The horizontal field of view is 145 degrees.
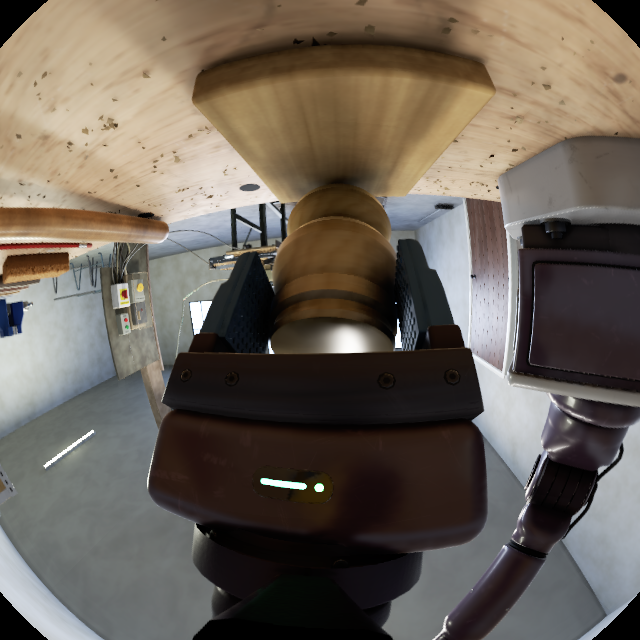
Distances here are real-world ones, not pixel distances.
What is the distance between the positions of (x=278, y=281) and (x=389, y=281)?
5.9 cm

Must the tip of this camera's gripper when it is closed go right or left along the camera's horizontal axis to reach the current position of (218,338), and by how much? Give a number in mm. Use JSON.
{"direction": "left", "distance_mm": 43}

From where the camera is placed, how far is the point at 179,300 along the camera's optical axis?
592.3 centimetres

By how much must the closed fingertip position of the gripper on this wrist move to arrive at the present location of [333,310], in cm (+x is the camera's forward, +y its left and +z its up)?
(-2.7, 0.0, -2.1)

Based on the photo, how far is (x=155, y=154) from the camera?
104mm

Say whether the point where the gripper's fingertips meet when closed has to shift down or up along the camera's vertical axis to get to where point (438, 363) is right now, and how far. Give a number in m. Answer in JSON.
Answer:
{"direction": "down", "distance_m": 0.036}

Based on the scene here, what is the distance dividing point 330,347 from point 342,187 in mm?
107

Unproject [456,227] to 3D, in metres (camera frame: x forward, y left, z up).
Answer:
(3.183, -2.010, 1.362)

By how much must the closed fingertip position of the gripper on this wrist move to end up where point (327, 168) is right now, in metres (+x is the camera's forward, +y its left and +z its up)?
(0.005, 0.001, 0.066)

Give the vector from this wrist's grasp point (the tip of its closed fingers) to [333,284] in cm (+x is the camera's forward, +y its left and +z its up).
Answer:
(-2.2, 0.0, -1.0)

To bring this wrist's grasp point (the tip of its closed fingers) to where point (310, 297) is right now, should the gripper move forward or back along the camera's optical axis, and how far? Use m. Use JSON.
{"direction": "back", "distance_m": 0.020}

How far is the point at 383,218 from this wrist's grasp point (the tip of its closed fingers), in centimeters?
6.9

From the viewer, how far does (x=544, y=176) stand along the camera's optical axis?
100mm

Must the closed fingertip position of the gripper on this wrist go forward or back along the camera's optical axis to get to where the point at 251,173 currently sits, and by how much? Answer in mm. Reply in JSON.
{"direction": "forward", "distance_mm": 36}

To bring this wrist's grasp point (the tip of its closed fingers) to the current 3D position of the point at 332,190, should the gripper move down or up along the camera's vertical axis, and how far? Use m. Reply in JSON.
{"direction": "up", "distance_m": 0.061}

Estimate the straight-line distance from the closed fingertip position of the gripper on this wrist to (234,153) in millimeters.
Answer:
99

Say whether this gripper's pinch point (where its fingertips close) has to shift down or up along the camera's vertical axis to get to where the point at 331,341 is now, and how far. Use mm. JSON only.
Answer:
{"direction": "down", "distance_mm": 35}

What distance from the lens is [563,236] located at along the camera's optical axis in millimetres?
113

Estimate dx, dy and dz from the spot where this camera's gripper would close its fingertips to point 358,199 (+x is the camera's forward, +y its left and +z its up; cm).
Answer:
(2.3, -2.0, 5.5)
